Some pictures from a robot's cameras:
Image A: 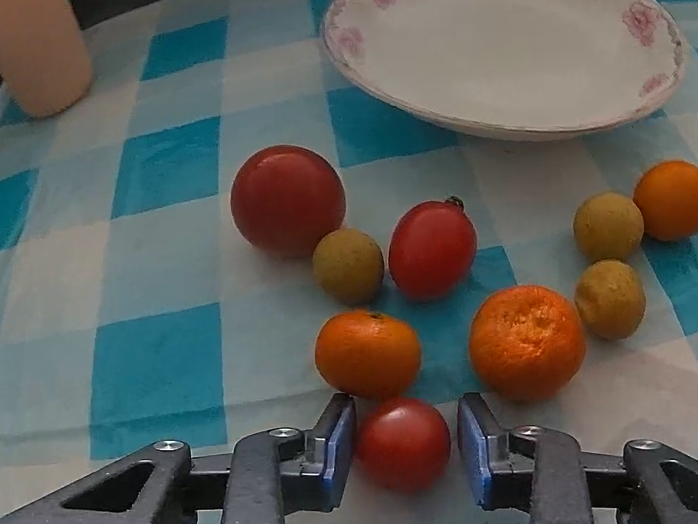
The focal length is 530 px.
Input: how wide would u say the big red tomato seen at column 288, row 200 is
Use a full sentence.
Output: The real-world width of the big red tomato seen at column 288, row 200 is close to 4.1cm.
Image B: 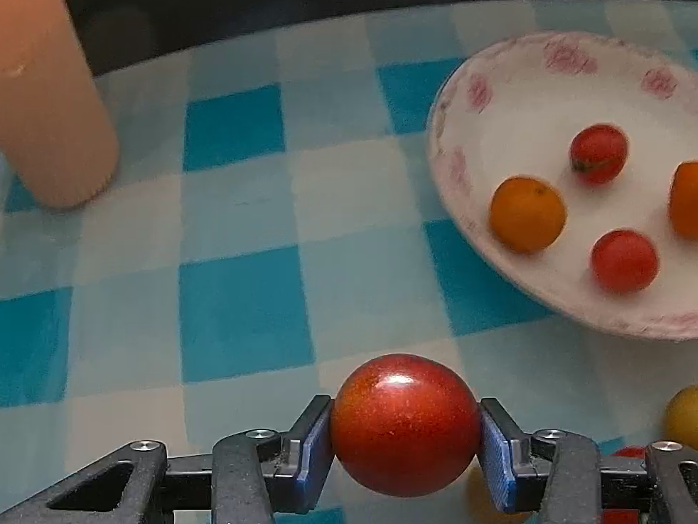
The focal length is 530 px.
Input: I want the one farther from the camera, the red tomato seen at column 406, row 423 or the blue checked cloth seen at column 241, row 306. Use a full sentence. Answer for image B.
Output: Checking the red tomato seen at column 406, row 423 against the blue checked cloth seen at column 241, row 306, the farther from the camera turns out to be the blue checked cloth.
